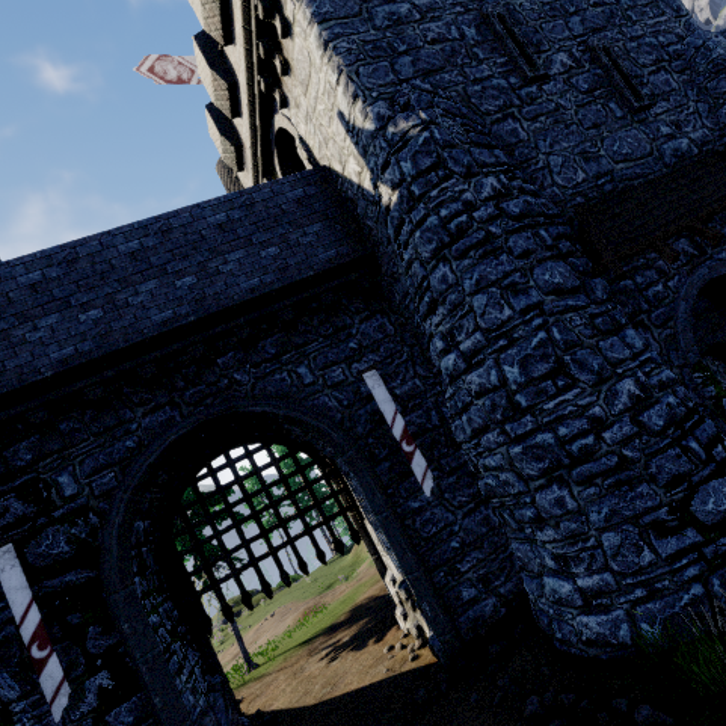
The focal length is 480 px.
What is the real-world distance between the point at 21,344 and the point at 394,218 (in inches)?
293

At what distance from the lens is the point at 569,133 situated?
9.83 m

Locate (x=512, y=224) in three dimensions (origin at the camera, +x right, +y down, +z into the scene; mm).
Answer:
(2586, -2378, 8111)

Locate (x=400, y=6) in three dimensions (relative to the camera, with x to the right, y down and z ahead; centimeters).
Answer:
(81, -735, 995)

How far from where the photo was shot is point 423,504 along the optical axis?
34.4 feet

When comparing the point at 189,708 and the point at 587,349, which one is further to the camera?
the point at 189,708

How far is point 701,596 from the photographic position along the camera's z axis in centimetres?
632

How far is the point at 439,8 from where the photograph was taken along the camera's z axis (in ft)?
33.3

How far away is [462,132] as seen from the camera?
8.80 m

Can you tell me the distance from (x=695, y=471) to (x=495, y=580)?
16.7 ft

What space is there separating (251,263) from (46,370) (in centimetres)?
439

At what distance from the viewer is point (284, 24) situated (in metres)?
10.4

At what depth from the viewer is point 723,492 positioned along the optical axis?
6.75 m

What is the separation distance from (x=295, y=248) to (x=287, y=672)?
12.9 meters

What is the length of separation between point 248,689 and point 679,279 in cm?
1700

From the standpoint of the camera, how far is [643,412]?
6988mm

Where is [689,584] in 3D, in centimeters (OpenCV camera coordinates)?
(457, 311, 642)

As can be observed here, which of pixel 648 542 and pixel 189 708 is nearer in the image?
pixel 648 542

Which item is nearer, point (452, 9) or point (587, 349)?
point (587, 349)

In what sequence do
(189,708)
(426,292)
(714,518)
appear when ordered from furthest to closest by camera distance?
(189,708) → (426,292) → (714,518)

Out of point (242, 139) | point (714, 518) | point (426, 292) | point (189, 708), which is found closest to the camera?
point (714, 518)

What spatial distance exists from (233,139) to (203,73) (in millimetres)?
2055

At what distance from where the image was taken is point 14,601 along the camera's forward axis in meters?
8.09
